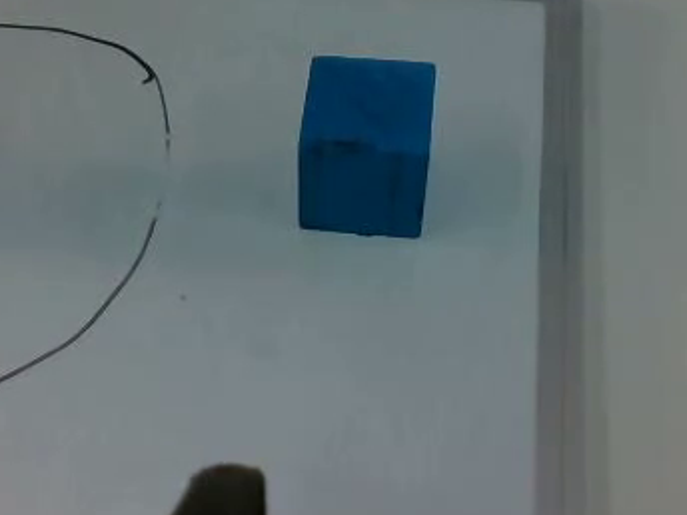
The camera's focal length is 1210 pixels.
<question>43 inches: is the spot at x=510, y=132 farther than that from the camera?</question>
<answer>No.</answer>
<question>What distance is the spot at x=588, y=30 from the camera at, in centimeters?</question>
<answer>57 centimeters.</answer>
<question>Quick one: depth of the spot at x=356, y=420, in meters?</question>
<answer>0.43 meters.</answer>
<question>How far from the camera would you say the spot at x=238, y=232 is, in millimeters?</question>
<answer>484 millimeters.</answer>
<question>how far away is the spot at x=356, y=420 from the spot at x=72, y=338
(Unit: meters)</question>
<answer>0.11 meters.</answer>
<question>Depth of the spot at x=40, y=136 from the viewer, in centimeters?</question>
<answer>52 centimeters.</answer>
